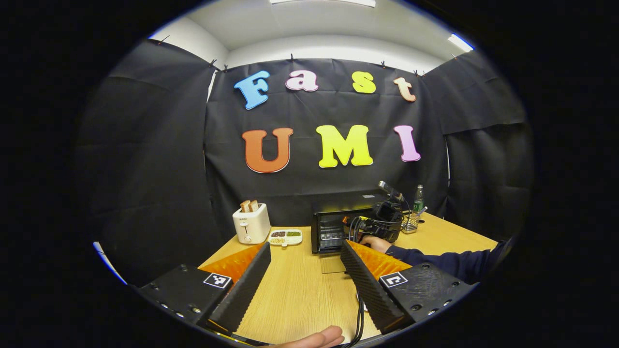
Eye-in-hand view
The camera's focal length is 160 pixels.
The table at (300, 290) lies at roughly 303 mm from the camera.
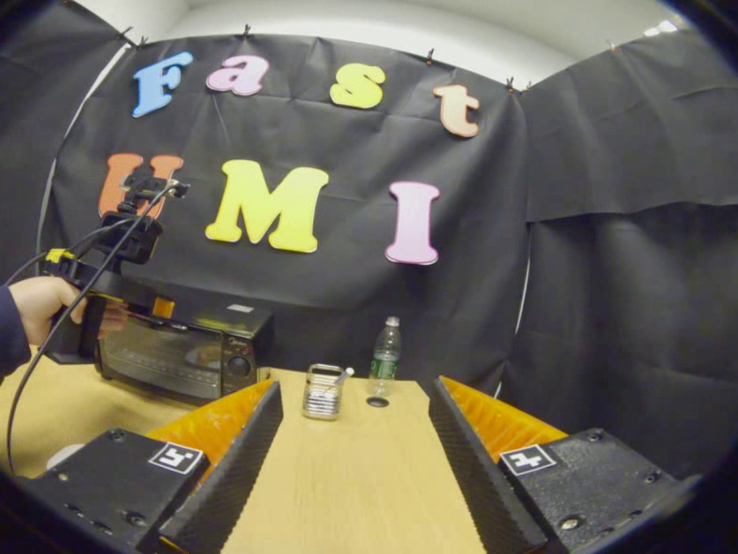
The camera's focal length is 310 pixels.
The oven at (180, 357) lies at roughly 434 mm from the camera.
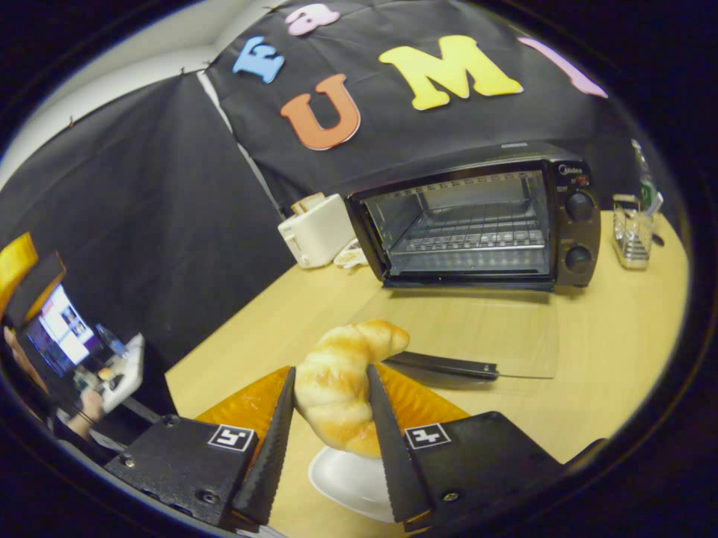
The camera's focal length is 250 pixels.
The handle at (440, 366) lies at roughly 212 mm from the camera.
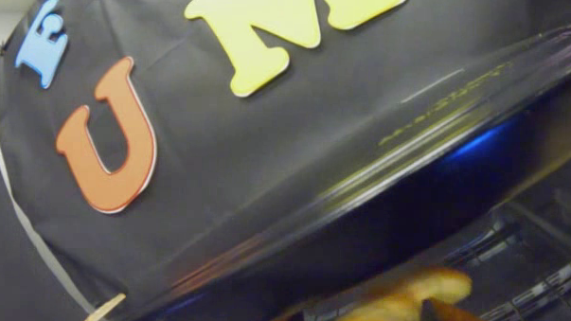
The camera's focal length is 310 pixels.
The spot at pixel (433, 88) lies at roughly 402 mm from the camera.
